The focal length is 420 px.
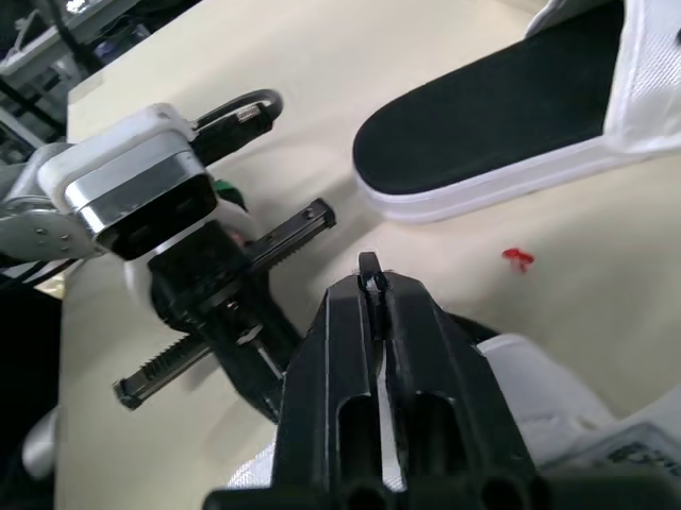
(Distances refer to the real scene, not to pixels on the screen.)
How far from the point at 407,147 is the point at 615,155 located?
9.2cm

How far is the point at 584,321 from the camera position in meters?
0.153

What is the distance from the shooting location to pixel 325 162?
0.851 ft

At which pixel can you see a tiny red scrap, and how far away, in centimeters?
[518, 258], 17.5 centimeters

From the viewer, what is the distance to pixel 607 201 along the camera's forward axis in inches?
6.81

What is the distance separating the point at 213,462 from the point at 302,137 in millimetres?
201

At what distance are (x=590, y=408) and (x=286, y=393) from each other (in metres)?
0.082

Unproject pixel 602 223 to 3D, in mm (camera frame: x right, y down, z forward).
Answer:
(106, -14, 169)

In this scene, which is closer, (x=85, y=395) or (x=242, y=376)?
(x=242, y=376)

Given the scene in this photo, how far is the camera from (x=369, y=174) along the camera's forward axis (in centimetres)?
21.0

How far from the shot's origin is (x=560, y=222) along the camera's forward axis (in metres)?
0.176

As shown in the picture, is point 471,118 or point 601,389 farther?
point 471,118

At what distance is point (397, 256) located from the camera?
0.199 metres

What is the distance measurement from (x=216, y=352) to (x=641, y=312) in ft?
0.521

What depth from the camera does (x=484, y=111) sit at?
8.00 inches

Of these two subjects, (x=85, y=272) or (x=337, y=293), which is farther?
(x=85, y=272)

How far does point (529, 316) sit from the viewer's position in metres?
0.161

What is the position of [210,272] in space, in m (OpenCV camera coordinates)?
(-0.053, 0.006, 0.167)
